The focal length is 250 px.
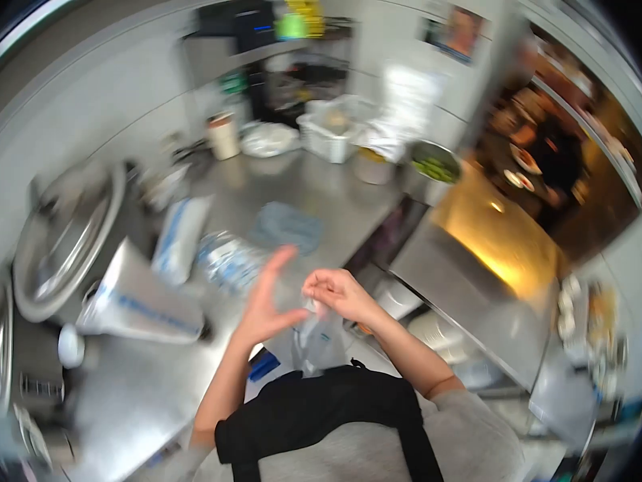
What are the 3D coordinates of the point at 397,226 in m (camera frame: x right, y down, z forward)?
(0.294, -0.058, 0.917)

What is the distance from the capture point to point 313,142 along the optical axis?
736 millimetres

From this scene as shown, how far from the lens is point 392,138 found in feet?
1.982

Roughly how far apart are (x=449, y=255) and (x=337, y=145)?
0.480m

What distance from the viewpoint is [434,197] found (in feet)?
2.258

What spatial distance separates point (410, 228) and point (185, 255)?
2.743 feet

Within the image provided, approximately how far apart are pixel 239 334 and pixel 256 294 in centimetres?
6.4

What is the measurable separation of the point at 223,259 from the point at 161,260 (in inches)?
5.89

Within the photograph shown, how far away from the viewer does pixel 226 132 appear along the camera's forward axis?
0.703 meters

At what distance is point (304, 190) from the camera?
0.845 meters

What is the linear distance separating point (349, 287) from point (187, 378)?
433 millimetres

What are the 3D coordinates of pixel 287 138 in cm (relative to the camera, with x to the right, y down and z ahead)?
(-10.3, -33.0, 73.8)

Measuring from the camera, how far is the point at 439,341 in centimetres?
66.6

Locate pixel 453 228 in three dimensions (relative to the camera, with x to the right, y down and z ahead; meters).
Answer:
(0.385, -0.038, 0.640)

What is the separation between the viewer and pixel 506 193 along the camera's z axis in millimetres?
758

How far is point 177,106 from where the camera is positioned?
61.1 centimetres

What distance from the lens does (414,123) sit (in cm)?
61.8
